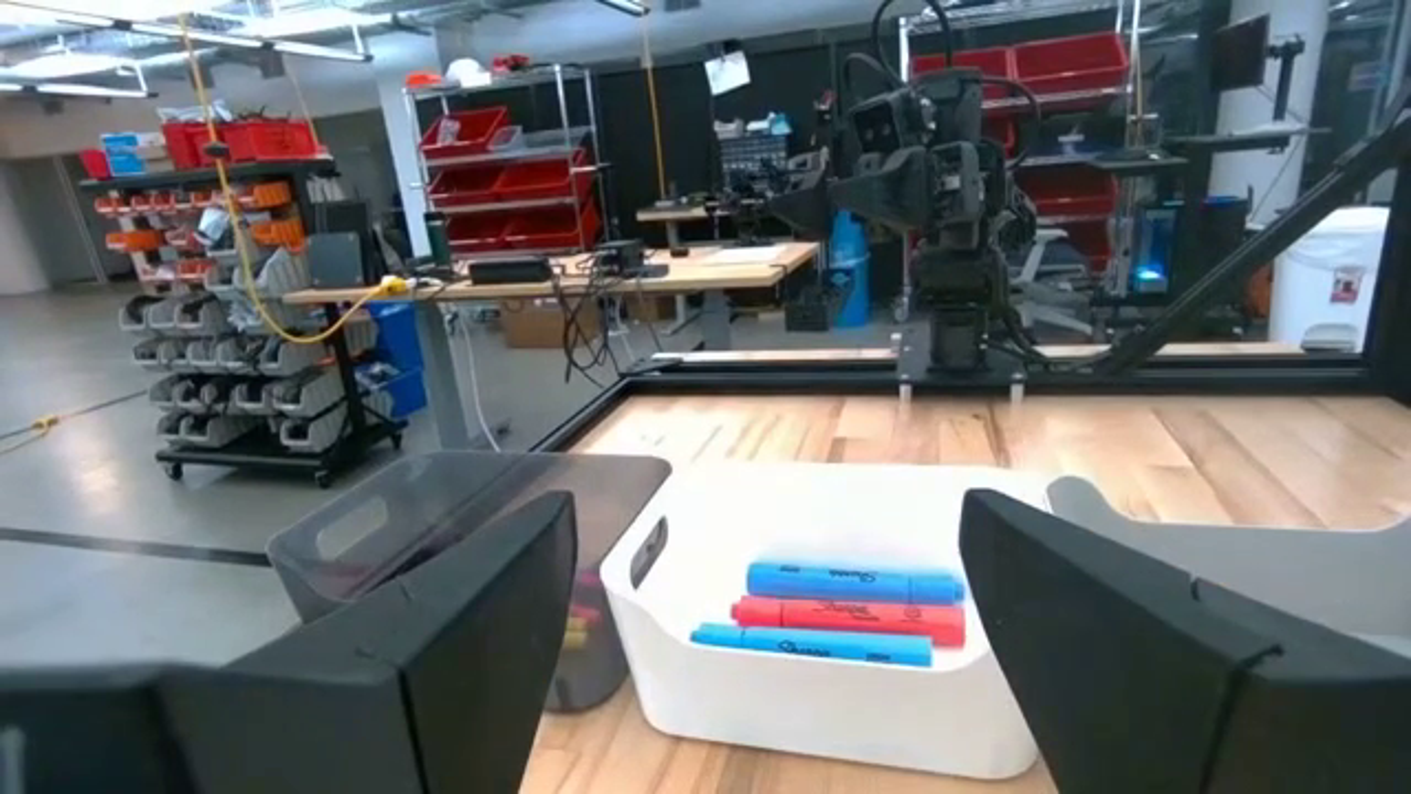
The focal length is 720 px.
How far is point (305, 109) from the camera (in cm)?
406.3
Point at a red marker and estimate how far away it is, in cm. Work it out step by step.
Position in the image: (841, 616)
Edges: (732, 614), (963, 628)
Apparent span = sqrt((963 - 732)**2 + (628 - 614)**2) = 231 px
Actual span ~ 11.7 cm
Distance from the camera = focal length * actual span / apparent span = 720 * 11.7 / 231 = 36.5 cm
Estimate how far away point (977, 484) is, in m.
0.38
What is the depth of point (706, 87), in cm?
369.8
